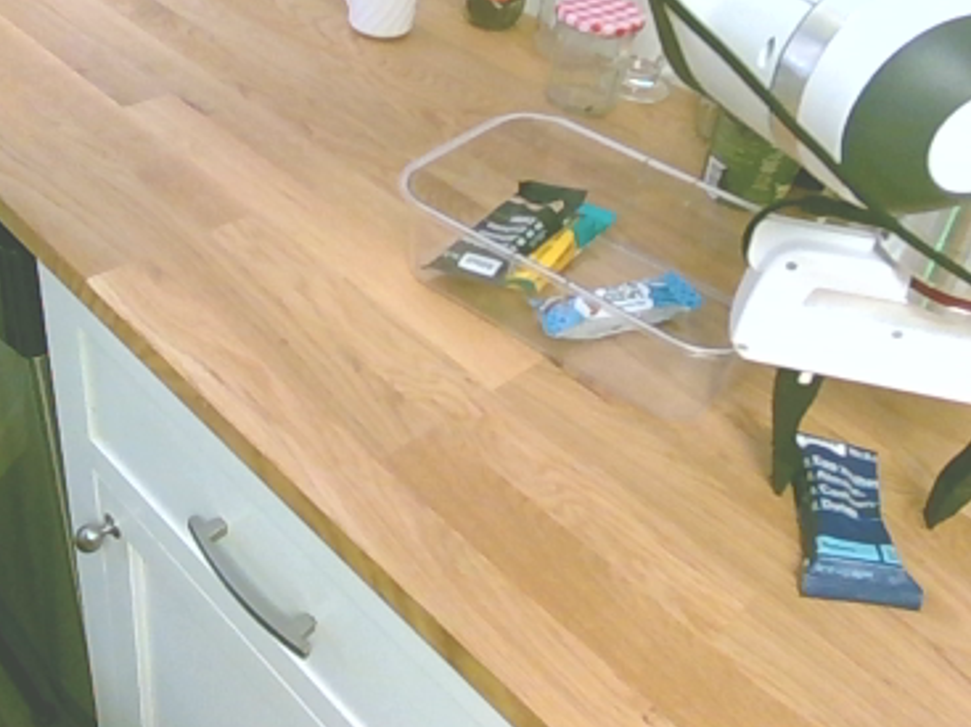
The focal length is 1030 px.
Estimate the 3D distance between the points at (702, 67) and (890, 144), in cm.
11.0
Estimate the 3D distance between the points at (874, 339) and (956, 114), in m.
0.18
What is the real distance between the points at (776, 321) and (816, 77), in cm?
17.1
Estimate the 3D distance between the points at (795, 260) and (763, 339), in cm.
5.0
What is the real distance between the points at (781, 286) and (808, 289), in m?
0.01
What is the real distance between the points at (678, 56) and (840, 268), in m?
0.13
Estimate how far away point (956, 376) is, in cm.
52.3
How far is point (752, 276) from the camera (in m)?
0.53
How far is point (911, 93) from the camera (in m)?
0.37
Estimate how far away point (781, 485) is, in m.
0.60
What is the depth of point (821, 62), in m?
0.40
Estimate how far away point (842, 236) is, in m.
0.51
